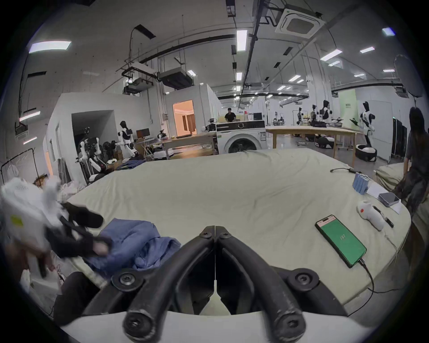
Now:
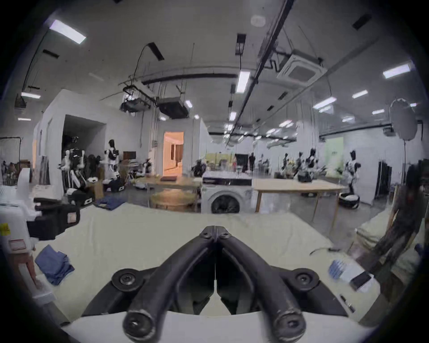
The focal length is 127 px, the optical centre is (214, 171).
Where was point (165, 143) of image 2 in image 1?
[175, 115]
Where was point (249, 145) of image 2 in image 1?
[261, 104]
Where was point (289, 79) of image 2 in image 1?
[289, 32]
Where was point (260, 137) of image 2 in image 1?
[271, 95]
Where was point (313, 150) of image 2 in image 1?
[326, 101]
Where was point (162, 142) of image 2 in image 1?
[173, 114]
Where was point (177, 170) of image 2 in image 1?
hidden
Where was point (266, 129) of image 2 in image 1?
[276, 86]
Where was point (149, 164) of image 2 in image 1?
[163, 134]
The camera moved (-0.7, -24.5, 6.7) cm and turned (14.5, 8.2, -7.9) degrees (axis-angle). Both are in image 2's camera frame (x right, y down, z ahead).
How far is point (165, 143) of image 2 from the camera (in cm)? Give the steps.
Match in image 1: (175, 115)
Lens distortion: too large to triangulate
Depth: about 646.2 cm
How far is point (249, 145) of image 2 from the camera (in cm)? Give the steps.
Match in image 1: (261, 104)
Lens distortion: too large to triangulate
Depth: about 714.1 cm
